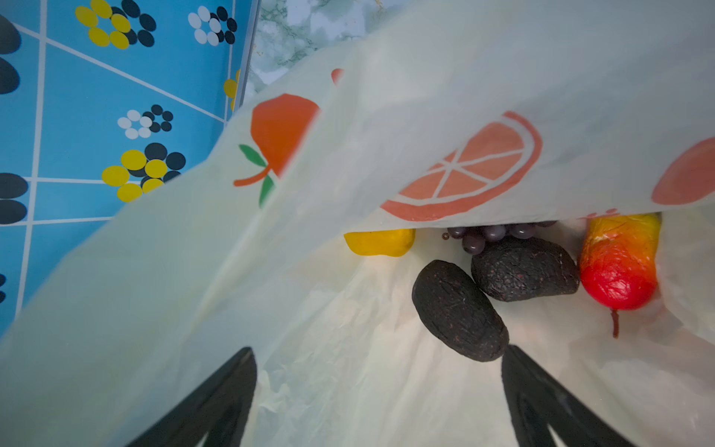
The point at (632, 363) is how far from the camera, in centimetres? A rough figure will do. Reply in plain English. Estimated at 21 cm.
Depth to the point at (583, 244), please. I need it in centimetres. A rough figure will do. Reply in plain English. Roughly 21 cm from the viewpoint.
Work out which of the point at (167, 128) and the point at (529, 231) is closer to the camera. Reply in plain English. Should be the point at (529, 231).
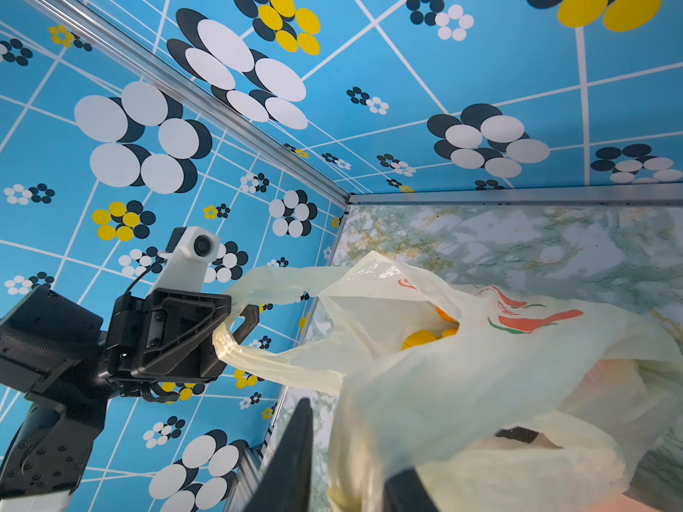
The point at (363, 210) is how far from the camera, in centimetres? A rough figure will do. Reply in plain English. Estimated at 77 cm.
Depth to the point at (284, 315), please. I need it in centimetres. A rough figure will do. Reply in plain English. Roughly 83 cm from the viewpoint.
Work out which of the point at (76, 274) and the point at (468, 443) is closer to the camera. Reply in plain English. Should be the point at (468, 443).
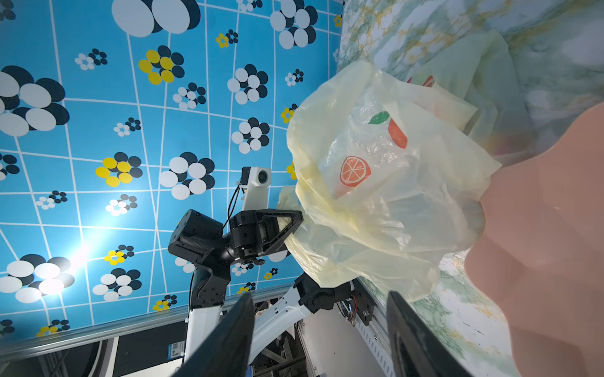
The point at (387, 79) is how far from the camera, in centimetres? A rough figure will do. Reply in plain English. Estimated at 16 cm.
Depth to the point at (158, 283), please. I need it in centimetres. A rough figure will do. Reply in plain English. Roughly 70 cm from the viewpoint.
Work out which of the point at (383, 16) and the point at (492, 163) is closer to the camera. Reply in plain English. Should be the point at (492, 163).
